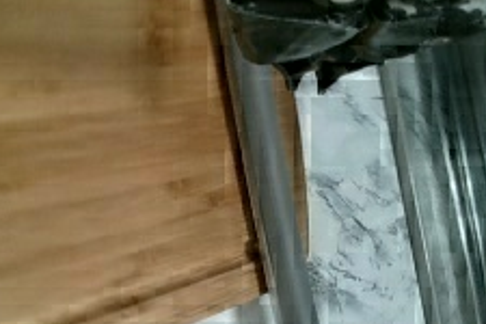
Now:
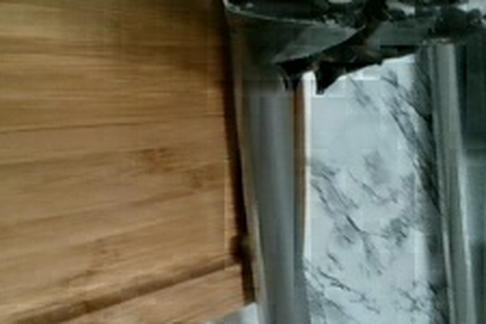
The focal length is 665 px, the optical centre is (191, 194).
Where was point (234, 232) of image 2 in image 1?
[246, 237]
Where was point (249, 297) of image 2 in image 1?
[263, 288]
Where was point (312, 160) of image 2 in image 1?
[315, 174]
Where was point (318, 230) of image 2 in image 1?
[327, 231]
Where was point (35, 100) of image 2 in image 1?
[87, 155]
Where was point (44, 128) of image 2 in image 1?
[94, 174]
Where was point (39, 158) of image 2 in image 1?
[92, 196]
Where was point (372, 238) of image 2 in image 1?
[380, 235]
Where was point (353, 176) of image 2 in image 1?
[356, 183]
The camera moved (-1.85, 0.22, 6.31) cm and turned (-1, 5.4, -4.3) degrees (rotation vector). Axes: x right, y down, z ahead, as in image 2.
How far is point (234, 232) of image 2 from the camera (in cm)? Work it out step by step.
Match in image 1: (246, 237)
Lens distortion: small
Without the rotation = (246, 237) rotated by (1, -5.4, 4.3) degrees = (180, 227)
Parallax in x = 180 - 234 = -54 px
Pixels from centre = 180 - 191 = -11 px
Depth = (focal length * move right - pixels from centre * move ahead) / parallax = (665 * (-1.85) - (-11) * 6.31) / (-54) = (-1230.25 - (-69.41)) / (-54) = -1160.84 / (-54) = 21.5 cm
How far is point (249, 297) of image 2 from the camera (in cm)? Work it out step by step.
Match in image 1: (263, 288)
Lens distortion: small
Without the rotation = (263, 288) rotated by (1, -5.4, 4.3) degrees = (193, 278)
Parallax in x = 193 - 249 = -56 px
Pixels from centre = 193 - 191 = 2 px
Depth = (focal length * move right - pixels from centre * move ahead) / parallax = (665 * (-1.85) - 2 * 6.31) / (-56) = (-1230.25 - 12.62) / (-56) = -1242.87 / (-56) = 22.2 cm
